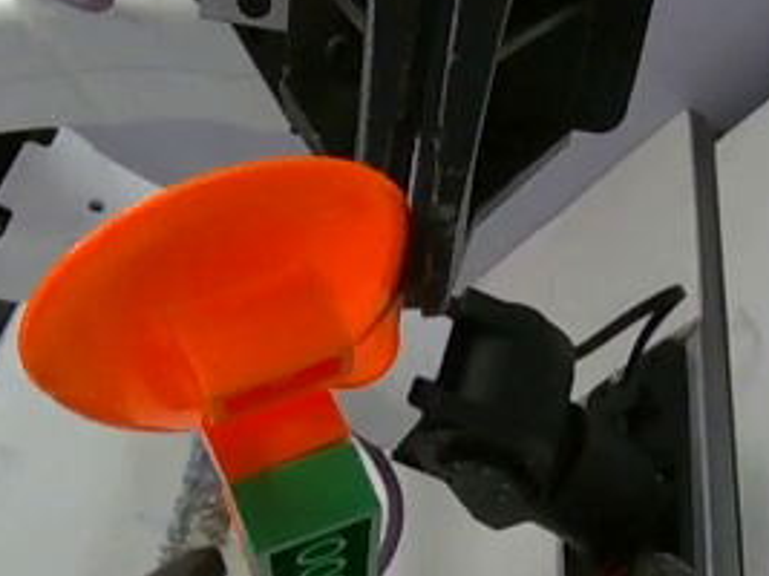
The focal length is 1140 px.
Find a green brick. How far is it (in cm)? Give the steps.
Position in the image: (312, 508)
Edge pixels: (246, 555), (379, 507)
Apparent size = sqrt((379 - 246)**2 + (555 - 507)**2) = 141 px
Actual size ~ 1.6 cm
Depth = focal length * actual size / apparent size = 1140 * 1.6 / 141 = 12.9 cm
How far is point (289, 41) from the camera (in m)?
0.190
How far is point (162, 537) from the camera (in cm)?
262.8
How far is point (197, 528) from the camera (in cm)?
248.7
